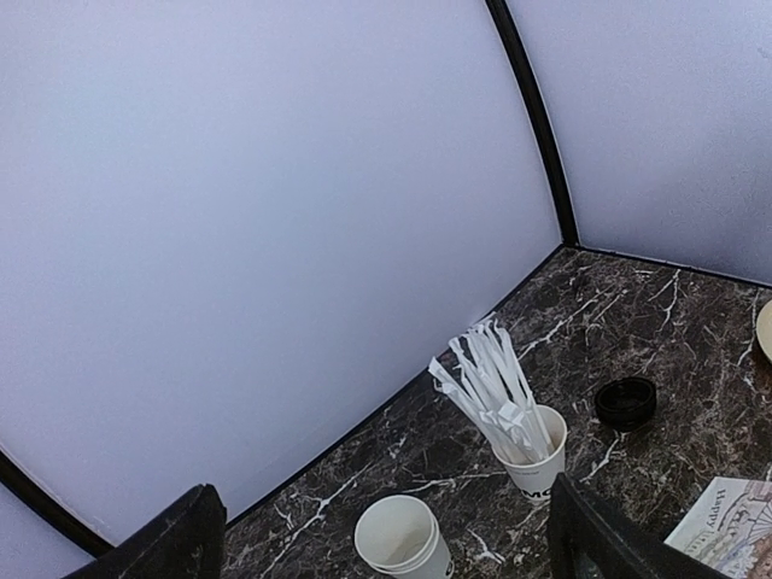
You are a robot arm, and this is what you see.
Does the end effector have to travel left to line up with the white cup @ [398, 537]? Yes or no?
No.
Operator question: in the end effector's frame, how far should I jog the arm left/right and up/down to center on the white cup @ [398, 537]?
2.3 cm to the right, then 35.4 cm down.
